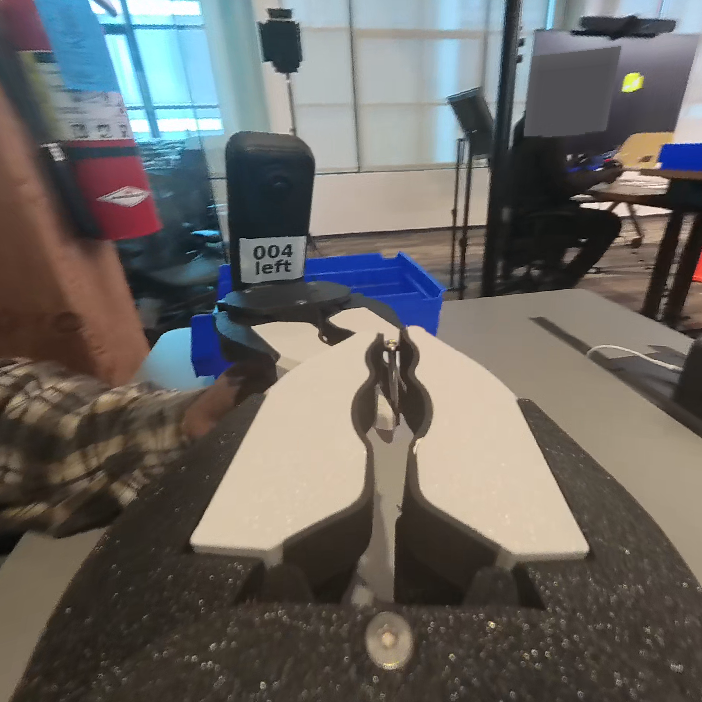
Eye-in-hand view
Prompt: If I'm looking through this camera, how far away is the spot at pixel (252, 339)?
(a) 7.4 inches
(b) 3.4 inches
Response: (a) 7.4 inches

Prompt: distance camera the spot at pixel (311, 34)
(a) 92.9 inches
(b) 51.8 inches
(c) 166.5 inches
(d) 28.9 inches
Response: (c) 166.5 inches

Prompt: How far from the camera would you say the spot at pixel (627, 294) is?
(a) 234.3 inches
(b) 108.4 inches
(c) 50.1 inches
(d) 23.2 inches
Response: (b) 108.4 inches

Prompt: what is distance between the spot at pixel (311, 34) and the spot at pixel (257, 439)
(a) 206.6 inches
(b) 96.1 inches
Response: (a) 206.6 inches

